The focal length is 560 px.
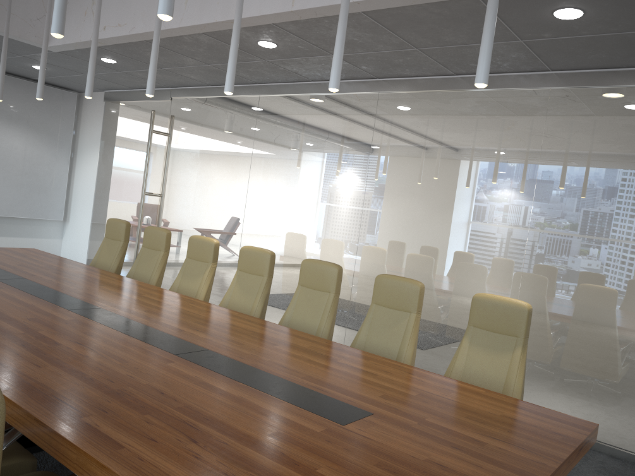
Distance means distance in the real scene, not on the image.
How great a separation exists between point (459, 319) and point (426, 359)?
615 millimetres

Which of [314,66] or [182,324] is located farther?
[314,66]

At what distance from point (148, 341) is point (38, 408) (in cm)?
121

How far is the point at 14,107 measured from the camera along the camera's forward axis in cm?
993

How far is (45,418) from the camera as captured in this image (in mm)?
2187

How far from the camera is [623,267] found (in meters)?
5.07

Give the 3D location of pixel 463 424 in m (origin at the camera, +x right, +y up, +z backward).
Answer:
(0.72, -0.92, -2.76)

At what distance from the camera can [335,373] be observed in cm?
334

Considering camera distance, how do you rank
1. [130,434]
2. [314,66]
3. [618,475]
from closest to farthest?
[130,434] < [618,475] < [314,66]

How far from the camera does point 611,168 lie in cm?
516

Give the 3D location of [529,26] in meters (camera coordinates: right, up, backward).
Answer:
(1.67, 1.67, -4.40)

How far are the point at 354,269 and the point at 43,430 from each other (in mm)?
4944

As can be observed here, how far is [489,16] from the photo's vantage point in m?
3.00

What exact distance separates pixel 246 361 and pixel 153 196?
6.62m

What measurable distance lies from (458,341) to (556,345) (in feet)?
3.28

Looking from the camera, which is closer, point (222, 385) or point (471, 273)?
point (222, 385)

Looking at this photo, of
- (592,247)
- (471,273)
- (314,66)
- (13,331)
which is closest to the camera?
(13,331)

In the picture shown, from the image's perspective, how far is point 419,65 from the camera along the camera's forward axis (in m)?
5.90

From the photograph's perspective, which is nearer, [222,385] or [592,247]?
[222,385]

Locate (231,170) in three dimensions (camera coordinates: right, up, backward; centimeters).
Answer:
(-126, 99, -824)

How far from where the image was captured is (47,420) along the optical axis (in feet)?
7.15

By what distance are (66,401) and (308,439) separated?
3.42 ft

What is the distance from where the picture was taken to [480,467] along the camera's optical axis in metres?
2.28
